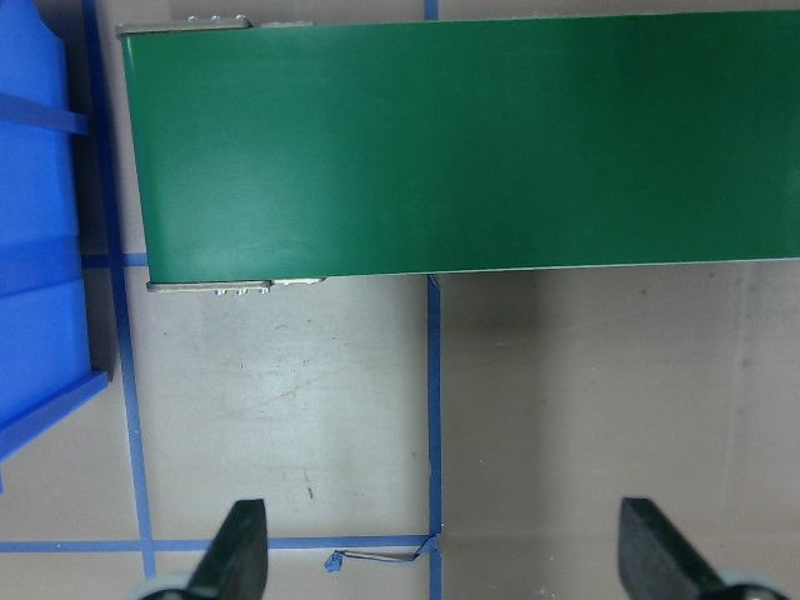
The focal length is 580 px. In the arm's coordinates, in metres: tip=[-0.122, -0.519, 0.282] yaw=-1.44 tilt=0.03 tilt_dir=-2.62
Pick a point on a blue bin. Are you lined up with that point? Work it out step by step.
Blue bin: at (48, 378)
Spot straight below the gripper: (418, 324)
Offset right in the picture ≈ -0.252 m
Offset up in the picture ≈ -0.018 m
Picture right, in the arm's axes = (cos(yaw), sin(yaw)) = (cos(-1.44), sin(-1.44)) = (0.130, -0.991)
Picture up, in the arm's axes = (-sin(yaw), cos(yaw)) = (0.991, 0.130)
Move = offset right × picture right + offset up × picture up = -0.252 × (0.130, -0.991) + (-0.018) × (0.991, 0.130) = (-0.051, 0.247) m
Target = tip + move = (-0.122, -0.519) + (-0.051, 0.247) = (-0.173, -0.272) m
Length of the move = √((-0.051)² + 0.247²) = 0.252 m
Lined up (within 0.02 m)? 0.252 ≥ 0.02, so no
